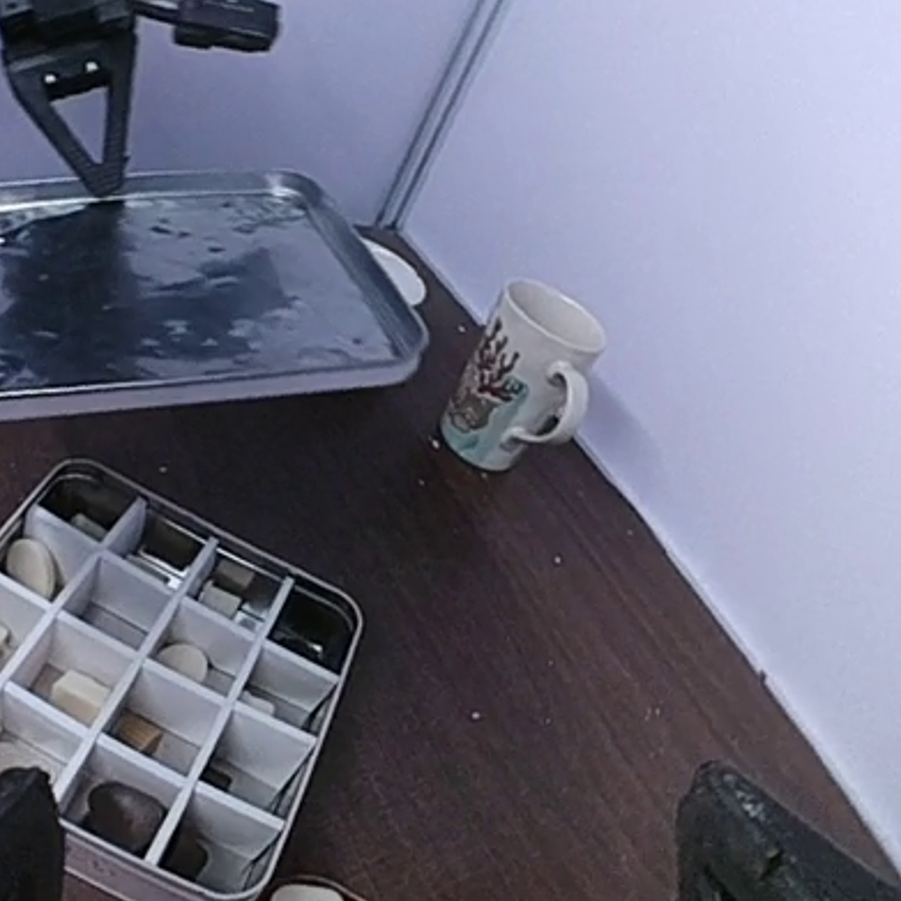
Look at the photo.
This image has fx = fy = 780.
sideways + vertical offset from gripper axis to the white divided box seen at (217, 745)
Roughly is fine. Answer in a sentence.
The alignment correction needed for the white divided box seen at (217, 745) in the gripper frame is 0.06 m left and 0.19 m down.
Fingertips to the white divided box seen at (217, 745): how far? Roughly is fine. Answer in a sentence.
The fingertips are 0.27 m from the white divided box.
